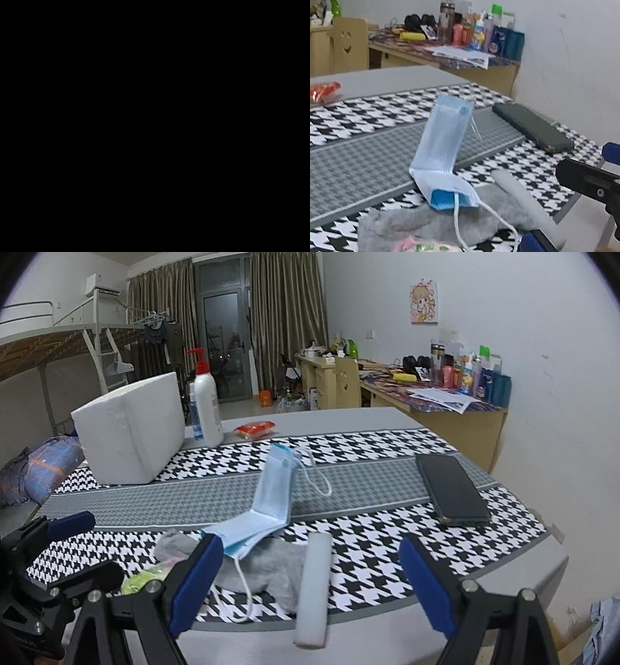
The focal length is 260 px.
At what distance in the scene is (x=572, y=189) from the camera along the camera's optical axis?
0.154 metres

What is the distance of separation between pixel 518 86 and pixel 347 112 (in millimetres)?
1048

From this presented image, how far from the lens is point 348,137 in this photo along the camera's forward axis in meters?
0.307

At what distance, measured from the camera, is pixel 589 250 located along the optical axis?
0.219 m

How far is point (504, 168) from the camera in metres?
0.322

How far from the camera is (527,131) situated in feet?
1.379

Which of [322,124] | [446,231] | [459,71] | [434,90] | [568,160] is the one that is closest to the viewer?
[568,160]

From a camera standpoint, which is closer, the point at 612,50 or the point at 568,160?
the point at 568,160

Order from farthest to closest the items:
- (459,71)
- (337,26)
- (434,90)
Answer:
1. (337,26)
2. (459,71)
3. (434,90)

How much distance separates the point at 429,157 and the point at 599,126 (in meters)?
1.041

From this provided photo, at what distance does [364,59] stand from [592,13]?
3.423 feet

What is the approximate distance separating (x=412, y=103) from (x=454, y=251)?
0.326 metres

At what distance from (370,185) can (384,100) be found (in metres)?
0.232

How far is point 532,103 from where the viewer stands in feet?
4.175

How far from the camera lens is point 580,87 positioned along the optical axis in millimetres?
1101

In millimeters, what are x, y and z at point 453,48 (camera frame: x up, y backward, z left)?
(350, -1146, 41)

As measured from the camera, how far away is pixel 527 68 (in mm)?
1247

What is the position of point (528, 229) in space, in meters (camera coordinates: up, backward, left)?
(-0.090, -0.219, -0.061)

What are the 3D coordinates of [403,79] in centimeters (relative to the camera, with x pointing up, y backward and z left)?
(10.6, -57.4, 13.5)

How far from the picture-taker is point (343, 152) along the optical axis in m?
0.277

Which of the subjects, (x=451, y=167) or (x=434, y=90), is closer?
(x=451, y=167)

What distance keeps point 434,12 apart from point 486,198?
1.519m
